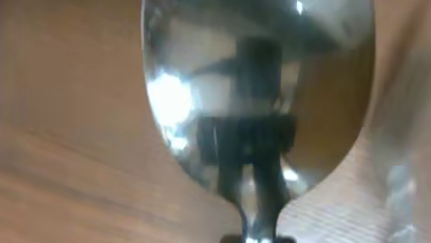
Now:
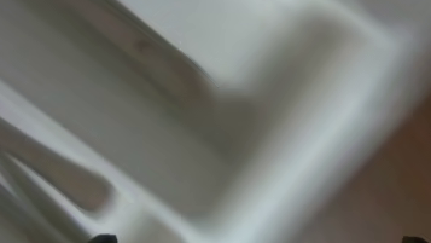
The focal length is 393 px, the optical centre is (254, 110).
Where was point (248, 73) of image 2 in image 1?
out of view
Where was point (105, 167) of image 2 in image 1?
out of view
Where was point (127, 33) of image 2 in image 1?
out of view
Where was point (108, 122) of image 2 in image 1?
out of view
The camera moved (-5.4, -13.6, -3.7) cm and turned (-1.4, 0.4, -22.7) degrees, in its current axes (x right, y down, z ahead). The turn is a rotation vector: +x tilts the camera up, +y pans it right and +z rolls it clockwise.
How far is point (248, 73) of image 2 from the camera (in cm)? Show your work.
In image 1: out of view, so can't triangulate
Estimated depth ≈ 17.7 cm
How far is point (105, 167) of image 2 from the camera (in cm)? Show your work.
In image 1: out of view, so can't triangulate
Estimated depth ≈ 19.2 cm
